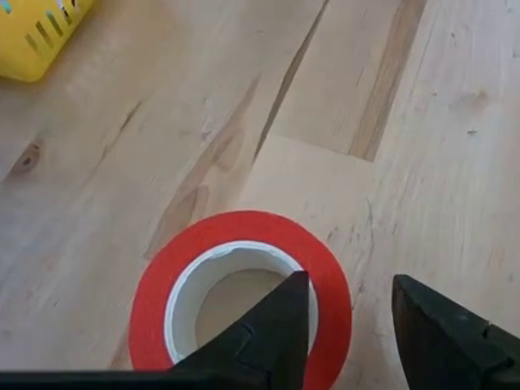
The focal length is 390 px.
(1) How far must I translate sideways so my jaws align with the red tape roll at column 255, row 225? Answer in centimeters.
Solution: It's 2.8 centimeters left.
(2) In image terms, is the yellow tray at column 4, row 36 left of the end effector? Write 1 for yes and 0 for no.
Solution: 1
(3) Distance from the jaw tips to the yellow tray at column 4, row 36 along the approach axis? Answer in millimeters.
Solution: It's 57 millimeters.
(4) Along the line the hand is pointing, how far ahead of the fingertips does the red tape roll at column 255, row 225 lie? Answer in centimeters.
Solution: I'd say 1.3 centimeters.
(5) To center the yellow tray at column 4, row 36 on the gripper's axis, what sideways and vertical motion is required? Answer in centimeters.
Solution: Move the gripper 12.2 centimeters left and 7.0 centimeters up.
